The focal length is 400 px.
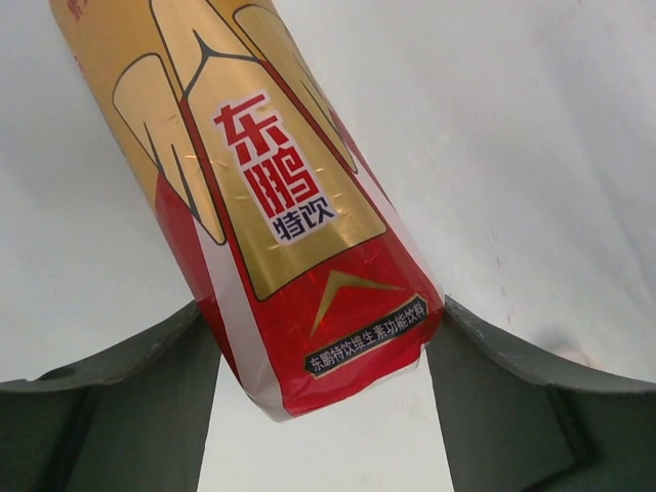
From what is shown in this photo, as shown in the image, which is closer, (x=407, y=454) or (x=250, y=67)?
(x=250, y=67)

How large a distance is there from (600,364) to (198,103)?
0.245 m

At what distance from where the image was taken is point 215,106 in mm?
106

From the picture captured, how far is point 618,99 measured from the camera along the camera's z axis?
19.6 cm

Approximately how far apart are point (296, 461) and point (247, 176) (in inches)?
6.98

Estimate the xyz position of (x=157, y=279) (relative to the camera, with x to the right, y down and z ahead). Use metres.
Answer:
(-0.083, 0.014, 0.191)

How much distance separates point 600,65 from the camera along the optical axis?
19.2 centimetres

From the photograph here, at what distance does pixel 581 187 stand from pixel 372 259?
157 mm

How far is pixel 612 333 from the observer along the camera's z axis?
0.727 ft

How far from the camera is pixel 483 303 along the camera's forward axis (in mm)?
210

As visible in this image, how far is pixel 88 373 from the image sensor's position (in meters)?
0.073

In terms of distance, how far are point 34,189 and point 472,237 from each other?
8.15 inches

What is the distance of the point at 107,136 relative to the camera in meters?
0.177

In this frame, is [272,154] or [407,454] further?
[407,454]

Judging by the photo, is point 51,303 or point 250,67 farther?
point 51,303

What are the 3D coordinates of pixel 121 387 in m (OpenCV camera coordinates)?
(-0.038, 0.025, 0.072)

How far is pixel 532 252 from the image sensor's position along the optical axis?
0.680 feet

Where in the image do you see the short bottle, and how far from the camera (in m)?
(278, 205), 0.103 m
